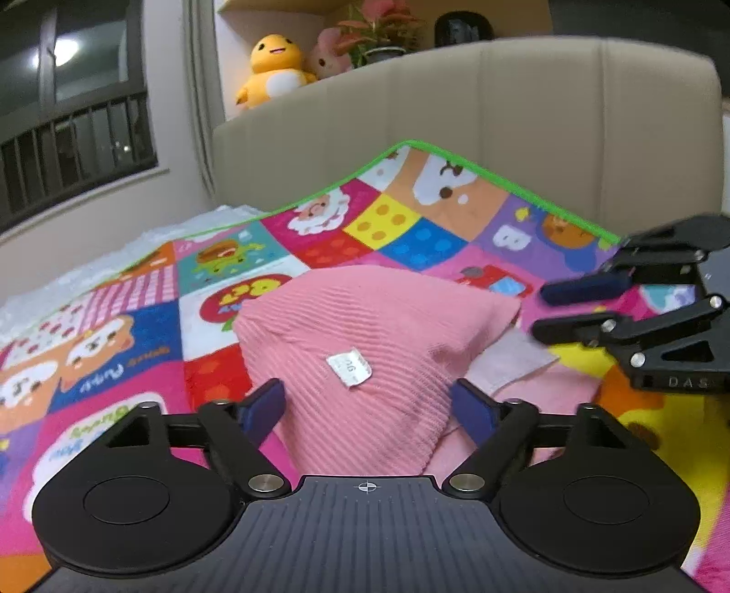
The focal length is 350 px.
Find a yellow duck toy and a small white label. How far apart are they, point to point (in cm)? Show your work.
Yellow duck toy: pixel (269, 68), depth: about 104.0 cm
Small white label: pixel (348, 367), depth: about 15.8 cm
Offset in the image plane: about 98.5 cm
Depth offset = 104.0 - 15.8 = 88.2 cm
Distance = sqrt(offset in the image plane^2 + depth offset^2) = sqrt(98.5^2 + 88.2^2) = 132.2 cm
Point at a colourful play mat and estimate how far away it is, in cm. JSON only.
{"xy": [136, 329], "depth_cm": 37.9}
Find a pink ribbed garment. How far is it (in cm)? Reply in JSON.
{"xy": [365, 337], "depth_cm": 17.0}
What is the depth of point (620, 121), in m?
0.307
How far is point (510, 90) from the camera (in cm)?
40.2
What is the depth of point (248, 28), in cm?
102.4
